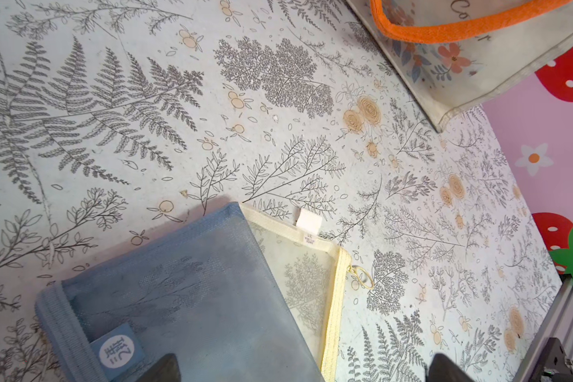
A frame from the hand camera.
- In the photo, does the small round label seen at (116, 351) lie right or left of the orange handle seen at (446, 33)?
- Left
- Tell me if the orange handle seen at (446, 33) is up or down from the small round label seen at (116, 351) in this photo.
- Up
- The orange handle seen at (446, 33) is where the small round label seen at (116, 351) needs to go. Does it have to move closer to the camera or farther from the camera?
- Farther
